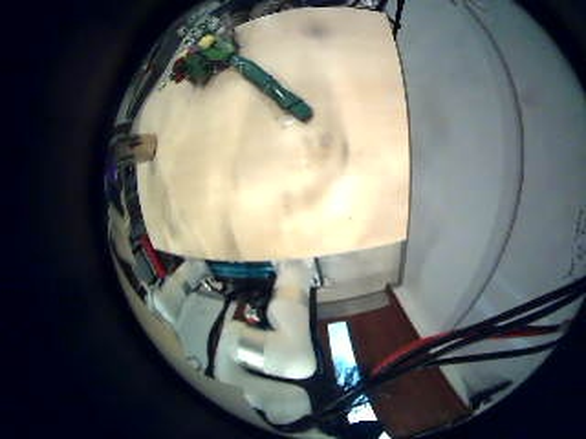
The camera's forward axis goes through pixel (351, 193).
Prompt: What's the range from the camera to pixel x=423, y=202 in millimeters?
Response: about 926 mm

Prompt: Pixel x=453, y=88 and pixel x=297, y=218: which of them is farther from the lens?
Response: pixel x=453, y=88

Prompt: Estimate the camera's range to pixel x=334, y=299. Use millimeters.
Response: about 1377 mm

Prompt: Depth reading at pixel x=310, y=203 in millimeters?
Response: about 316 mm

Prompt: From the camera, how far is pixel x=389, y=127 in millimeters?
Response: about 314 mm

